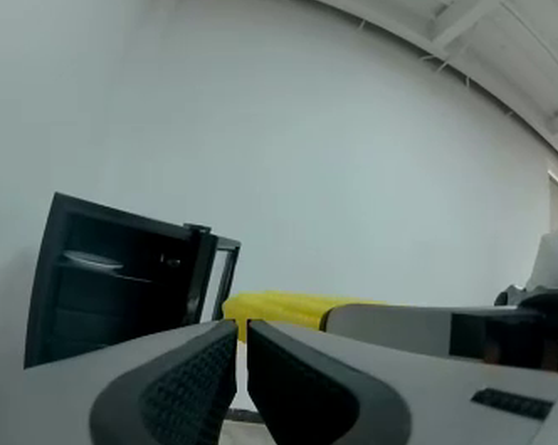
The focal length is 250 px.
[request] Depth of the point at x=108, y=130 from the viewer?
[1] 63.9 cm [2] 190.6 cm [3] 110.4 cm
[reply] [3]
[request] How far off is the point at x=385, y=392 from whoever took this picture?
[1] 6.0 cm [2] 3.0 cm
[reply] [1]
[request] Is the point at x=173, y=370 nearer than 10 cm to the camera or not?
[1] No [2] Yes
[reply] [2]
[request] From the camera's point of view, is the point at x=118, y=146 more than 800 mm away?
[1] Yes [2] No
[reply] [1]
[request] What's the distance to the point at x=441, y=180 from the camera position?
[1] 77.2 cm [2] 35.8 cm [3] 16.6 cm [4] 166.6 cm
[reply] [4]
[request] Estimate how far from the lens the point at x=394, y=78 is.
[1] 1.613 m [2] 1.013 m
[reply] [1]
